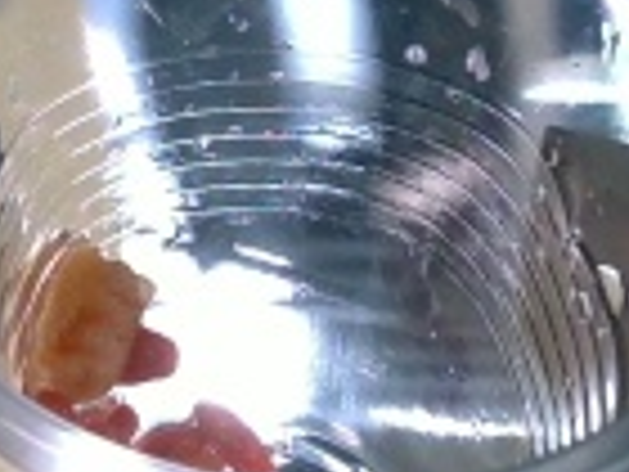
- point (195, 159) distance from lens: 5.7 inches
- farther item, point (478, 159) vs point (11, 2): point (478, 159)
- lens-to-point (280, 83) distance: 5.4 inches
